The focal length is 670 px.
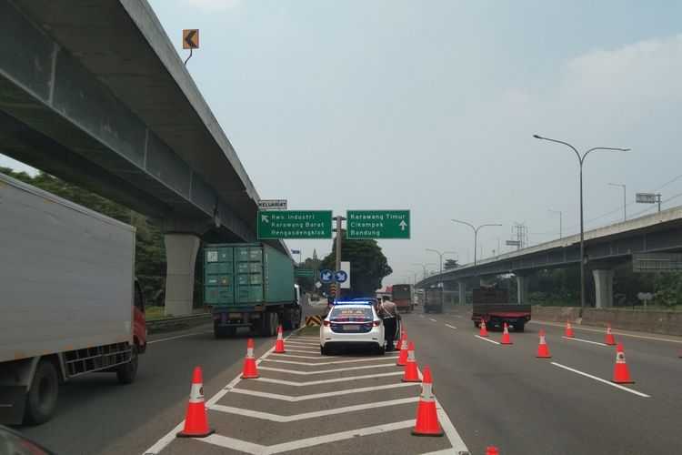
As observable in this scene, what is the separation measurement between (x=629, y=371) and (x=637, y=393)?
10.9 ft

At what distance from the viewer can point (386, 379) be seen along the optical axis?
1285 centimetres

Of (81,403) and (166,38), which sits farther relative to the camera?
(166,38)

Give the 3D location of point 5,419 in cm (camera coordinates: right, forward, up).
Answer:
(-406, 809, -232)

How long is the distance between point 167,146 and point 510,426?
1636 cm

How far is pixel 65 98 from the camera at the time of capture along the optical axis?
14039 millimetres

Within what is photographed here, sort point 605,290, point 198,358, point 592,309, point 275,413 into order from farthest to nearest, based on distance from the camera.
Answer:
point 605,290
point 592,309
point 198,358
point 275,413

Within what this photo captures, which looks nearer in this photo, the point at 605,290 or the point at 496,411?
the point at 496,411

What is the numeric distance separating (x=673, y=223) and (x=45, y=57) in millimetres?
37078

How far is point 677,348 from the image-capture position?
2133cm

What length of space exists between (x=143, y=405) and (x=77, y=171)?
41.1 feet

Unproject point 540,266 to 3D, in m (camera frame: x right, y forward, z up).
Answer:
(21.01, 70.25, -4.07)

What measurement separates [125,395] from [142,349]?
215cm

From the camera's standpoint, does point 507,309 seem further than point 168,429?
Yes

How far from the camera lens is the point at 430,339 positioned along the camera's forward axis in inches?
968

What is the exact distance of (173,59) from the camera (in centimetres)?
1496

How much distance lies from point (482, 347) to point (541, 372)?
7008mm

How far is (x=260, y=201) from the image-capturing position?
3625 cm

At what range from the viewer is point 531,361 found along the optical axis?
54.3 feet

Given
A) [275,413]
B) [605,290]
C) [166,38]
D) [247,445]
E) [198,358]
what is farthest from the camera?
[605,290]

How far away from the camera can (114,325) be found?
11391mm

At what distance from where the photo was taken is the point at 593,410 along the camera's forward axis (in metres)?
9.65

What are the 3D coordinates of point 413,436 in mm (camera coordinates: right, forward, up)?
(849, 7836, -2451)
